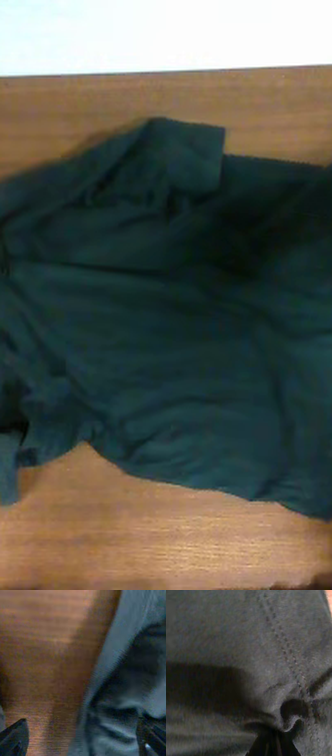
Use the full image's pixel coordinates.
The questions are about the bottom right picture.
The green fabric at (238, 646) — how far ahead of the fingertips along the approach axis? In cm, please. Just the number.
1.2
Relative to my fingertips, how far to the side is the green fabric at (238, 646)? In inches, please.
0.7 left
